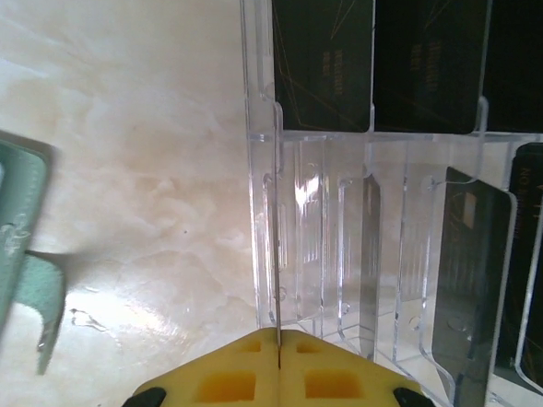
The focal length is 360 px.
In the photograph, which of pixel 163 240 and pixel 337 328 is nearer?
pixel 163 240

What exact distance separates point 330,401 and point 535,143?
0.355ft

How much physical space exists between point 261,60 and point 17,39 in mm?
90

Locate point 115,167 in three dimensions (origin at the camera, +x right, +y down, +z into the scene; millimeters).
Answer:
(-64, -15, 150)

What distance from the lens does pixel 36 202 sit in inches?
5.69

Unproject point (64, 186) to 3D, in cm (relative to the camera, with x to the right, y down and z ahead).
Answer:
(-8.3, -0.7, 14.6)

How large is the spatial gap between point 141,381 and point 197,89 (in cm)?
14.0

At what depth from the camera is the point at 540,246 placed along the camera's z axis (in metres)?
0.118

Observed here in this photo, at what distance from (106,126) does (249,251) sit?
83 millimetres

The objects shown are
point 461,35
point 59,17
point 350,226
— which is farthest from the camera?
point 350,226

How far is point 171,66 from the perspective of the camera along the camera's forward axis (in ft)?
0.484

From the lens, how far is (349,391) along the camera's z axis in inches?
2.74

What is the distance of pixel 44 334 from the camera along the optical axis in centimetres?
15.7

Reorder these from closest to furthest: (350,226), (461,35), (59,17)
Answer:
(461,35) → (59,17) → (350,226)

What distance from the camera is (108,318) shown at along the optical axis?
16.3 cm

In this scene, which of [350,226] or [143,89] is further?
[350,226]

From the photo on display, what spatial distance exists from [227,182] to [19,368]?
12.2 centimetres

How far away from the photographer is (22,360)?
0.514ft

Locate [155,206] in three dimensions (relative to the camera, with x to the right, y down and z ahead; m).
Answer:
(-0.050, 0.001, 0.158)

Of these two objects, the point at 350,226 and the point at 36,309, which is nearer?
the point at 36,309

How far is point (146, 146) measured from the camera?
15.1 cm

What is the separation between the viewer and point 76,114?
0.142 meters

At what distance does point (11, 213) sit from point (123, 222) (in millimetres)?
41
